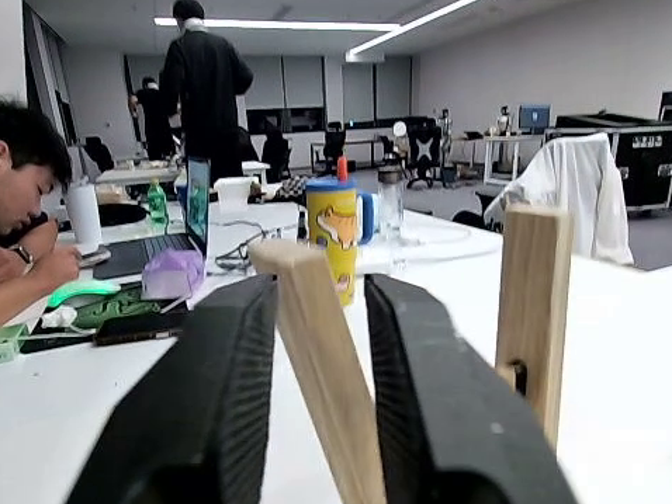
between the point at 353,402 and the point at 17,107 which is further from camera -> point at 17,107
what depth is the point at 644,471 at
Give it in m. No need to be exact. Number only. -> 0.36
Please report the distance between the lens and the point at 146,285. Give it in m. No need to be exact. Number only. -> 0.77
Can you tell how far the point at 63,252 is from the camera, in m? No need to be exact. Number only. -> 0.90
